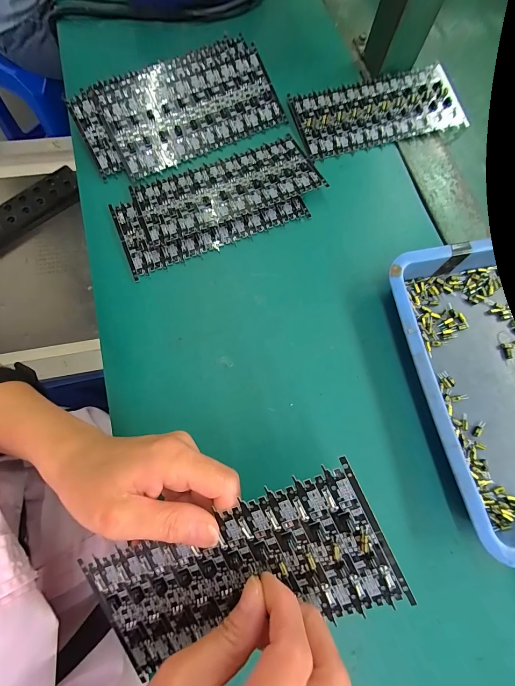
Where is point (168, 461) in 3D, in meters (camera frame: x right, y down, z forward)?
(-0.045, 0.060, 0.152)

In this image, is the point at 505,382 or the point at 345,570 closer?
the point at 345,570

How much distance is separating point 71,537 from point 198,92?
0.426 meters

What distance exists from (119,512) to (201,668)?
0.072m

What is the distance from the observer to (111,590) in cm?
17.3

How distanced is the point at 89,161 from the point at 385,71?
0.313 metres

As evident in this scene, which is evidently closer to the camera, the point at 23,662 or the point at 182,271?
the point at 23,662

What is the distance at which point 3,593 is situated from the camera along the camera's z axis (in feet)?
0.509

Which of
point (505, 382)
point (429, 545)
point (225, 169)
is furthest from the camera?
point (225, 169)

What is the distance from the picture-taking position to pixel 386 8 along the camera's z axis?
0.288 metres

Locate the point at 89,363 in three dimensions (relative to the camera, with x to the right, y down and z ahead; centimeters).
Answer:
(-23.1, 2.8, 41.3)

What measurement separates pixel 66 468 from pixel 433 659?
25.4cm

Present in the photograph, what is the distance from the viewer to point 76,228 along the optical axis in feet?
1.605

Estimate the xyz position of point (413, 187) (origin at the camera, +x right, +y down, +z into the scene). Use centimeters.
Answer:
(15.0, -15.0, 28.9)

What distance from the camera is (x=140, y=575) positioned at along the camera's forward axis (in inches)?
6.67

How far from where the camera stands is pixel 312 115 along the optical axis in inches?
11.82

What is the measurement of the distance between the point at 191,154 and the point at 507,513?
38.9 cm

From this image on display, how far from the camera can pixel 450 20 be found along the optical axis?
364mm

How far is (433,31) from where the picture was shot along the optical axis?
363mm

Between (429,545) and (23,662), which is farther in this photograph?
(429,545)

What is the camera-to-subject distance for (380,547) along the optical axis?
148 millimetres

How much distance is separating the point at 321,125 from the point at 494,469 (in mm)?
334

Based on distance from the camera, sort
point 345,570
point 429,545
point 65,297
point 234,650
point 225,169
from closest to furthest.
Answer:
point 234,650
point 345,570
point 429,545
point 225,169
point 65,297
